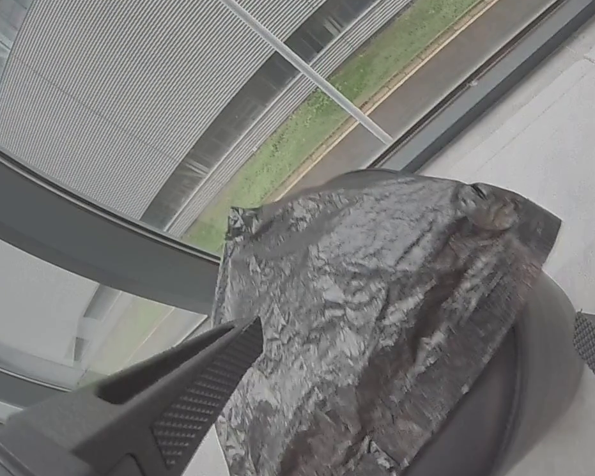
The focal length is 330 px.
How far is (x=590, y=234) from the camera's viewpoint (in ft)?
1.468

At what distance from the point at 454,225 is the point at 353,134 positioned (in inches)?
26.24

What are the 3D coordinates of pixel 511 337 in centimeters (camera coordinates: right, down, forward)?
(12.1, 6.6, 17.1)

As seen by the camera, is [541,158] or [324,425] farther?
[541,158]

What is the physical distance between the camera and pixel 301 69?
2.089 feet

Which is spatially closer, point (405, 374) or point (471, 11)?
point (405, 374)

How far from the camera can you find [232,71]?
631 millimetres

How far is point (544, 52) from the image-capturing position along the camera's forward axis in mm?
568

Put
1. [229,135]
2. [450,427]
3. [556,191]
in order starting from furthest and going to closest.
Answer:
[229,135] > [556,191] > [450,427]

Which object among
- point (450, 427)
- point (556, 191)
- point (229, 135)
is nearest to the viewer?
point (450, 427)

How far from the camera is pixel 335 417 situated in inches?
8.33

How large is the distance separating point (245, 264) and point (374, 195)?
16.6cm

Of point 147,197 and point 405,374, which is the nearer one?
point 405,374

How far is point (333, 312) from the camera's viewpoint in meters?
0.230

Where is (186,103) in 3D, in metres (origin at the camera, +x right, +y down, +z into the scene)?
(-0.243, -0.264, 0.673)

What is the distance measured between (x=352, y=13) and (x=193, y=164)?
19.32 inches

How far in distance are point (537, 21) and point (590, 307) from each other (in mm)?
718

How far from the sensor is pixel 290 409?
0.239m

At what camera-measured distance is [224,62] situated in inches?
24.20

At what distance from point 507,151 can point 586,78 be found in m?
0.264

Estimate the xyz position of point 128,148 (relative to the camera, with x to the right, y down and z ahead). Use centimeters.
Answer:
(-38.8, -17.8, 73.3)

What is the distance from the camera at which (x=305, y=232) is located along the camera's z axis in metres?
0.282

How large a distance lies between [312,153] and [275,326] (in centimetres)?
61.3
